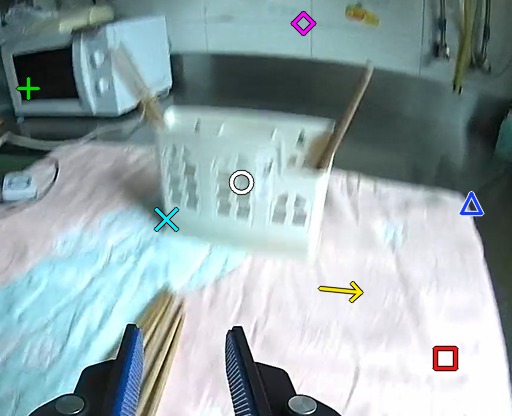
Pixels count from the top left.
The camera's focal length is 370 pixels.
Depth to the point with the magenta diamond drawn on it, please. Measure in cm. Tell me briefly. Depth: 100.1 cm.
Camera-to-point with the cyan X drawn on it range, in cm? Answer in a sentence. The depth is 45.1 cm.
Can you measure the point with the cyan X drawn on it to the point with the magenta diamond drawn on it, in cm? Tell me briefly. Best guess: 83.2 cm.
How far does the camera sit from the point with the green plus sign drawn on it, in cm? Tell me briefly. Looks like 93.1 cm.
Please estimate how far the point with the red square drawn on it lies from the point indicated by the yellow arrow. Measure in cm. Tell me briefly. Roughly 11.8 cm in a straight line.
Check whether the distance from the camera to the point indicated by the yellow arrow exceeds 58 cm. No
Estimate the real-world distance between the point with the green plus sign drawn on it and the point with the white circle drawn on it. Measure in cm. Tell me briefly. Around 92.7 cm, point to point.
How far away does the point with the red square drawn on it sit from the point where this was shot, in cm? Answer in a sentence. The point with the red square drawn on it sits about 30.6 cm away.
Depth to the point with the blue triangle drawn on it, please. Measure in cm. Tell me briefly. Around 60.2 cm.
